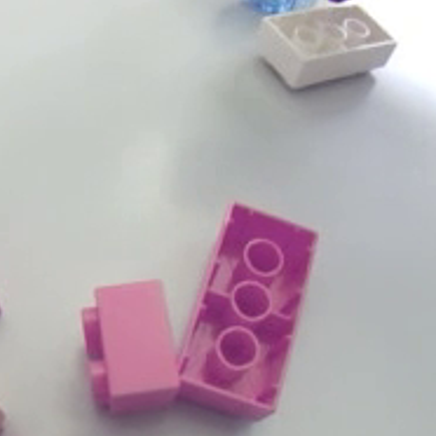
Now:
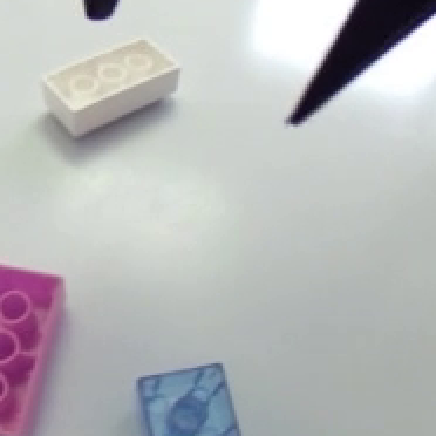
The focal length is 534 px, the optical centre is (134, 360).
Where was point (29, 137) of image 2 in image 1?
[240, 80]
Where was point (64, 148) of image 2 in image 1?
[277, 99]
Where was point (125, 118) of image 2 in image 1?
[338, 80]
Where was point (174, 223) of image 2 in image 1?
[395, 200]
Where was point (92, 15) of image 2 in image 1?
out of view
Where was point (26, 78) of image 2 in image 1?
[226, 18]
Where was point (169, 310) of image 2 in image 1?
[397, 290]
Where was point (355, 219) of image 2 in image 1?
out of view
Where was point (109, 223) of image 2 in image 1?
[333, 187]
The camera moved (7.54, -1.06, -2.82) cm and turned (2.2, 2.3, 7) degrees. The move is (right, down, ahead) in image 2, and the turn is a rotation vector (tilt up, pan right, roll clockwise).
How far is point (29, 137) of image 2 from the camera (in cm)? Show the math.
In image 1: (240, 80)
Lens distortion: too large to triangulate
Depth ~ 24.7 cm
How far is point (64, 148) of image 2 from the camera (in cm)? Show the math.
In image 1: (277, 99)
Lens distortion: too large to triangulate
Depth ~ 24.5 cm
